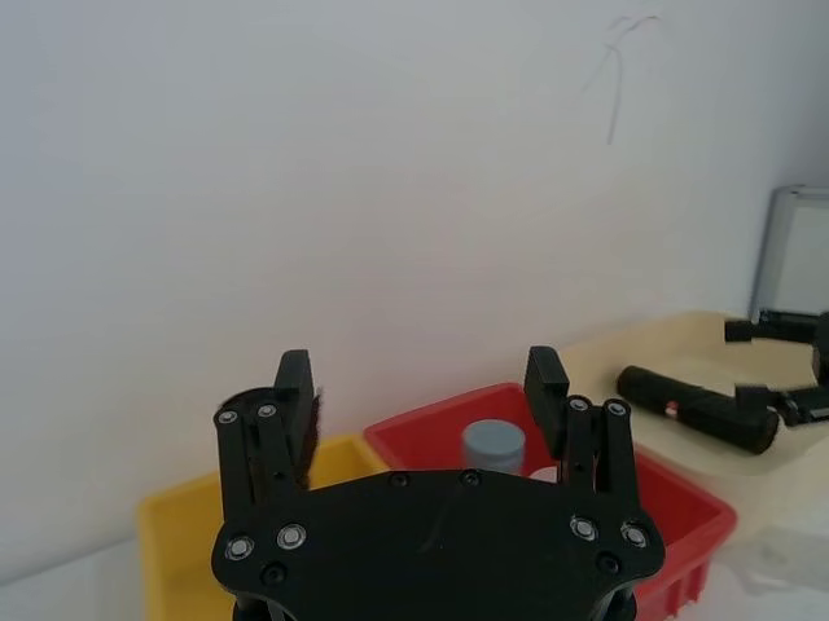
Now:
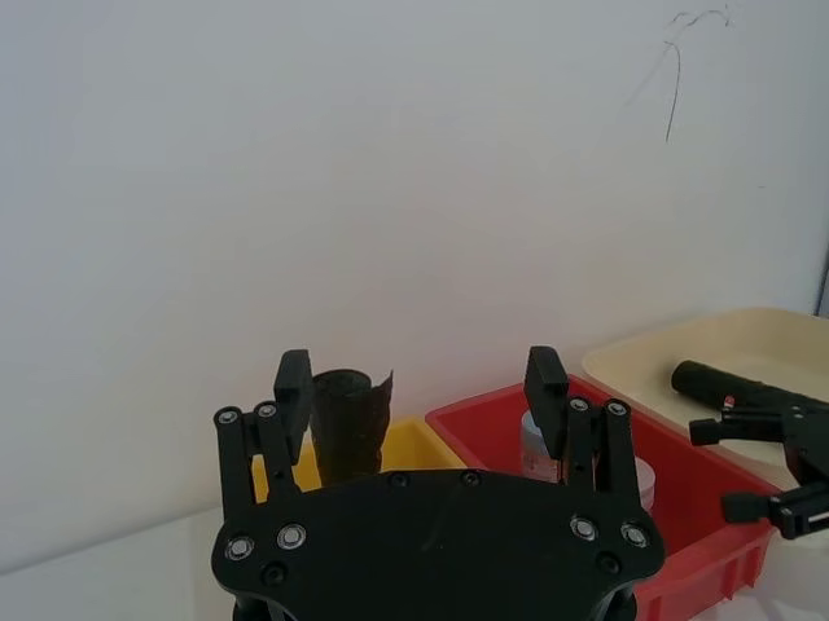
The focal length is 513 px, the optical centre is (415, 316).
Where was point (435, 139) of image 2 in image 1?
[372, 136]
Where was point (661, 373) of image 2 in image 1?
[605, 379]
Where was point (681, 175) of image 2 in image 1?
[624, 179]
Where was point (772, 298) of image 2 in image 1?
[710, 302]
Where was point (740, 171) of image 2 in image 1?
[679, 177]
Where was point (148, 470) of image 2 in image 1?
[48, 501]
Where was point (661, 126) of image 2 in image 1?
[603, 129]
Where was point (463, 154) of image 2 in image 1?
[401, 153]
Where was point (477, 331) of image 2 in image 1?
[419, 339]
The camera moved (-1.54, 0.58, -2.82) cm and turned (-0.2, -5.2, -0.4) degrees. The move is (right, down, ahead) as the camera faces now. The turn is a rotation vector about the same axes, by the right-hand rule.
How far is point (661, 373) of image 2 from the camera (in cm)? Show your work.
Match in image 1: (605, 379)
Lens distortion: small
Corrected for the turn = (605, 379) rotated by (0.2, 5.2, 0.4) degrees = (659, 381)
Shift in y = 381 - 373 = 8 px, too small to triangulate
Depth ≈ 64.1 cm
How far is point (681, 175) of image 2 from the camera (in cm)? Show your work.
Match in image 1: (624, 179)
Lens distortion: small
Corrected for the turn = (624, 179) rotated by (0.2, 5.2, 0.4) degrees = (682, 173)
Shift in y = 173 - 175 = -2 px, too small to triangulate
Depth ≈ 64.1 cm
